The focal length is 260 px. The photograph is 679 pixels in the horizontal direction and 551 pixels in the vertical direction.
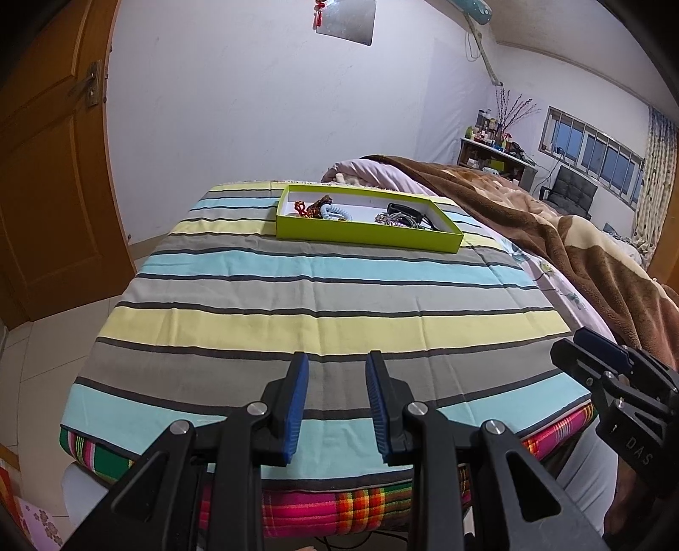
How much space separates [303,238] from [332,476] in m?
0.285

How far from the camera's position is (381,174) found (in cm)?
74.5

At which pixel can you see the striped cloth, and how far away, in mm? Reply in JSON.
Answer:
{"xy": [322, 297], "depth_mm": 261}

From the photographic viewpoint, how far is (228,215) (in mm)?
389

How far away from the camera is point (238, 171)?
3.953ft

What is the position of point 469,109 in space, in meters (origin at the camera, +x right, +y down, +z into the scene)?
(1.288, -1.746, 1.789)

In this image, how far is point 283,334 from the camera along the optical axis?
0.217 meters

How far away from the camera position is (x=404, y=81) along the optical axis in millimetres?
1328

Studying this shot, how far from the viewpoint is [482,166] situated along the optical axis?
204.5cm

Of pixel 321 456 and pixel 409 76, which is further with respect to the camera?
pixel 409 76

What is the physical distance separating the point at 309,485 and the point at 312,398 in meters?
0.065

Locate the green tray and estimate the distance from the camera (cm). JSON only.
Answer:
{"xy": [365, 234], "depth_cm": 34.3}

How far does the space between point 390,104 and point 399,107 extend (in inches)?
3.49

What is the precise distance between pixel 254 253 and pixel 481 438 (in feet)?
0.979

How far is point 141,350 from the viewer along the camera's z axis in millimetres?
177

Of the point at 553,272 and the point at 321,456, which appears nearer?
the point at 321,456

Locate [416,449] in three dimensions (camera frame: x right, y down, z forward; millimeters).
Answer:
(24, 47, 64)

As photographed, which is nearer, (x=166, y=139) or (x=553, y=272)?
(x=553, y=272)

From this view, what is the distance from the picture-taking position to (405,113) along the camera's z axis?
1511 mm
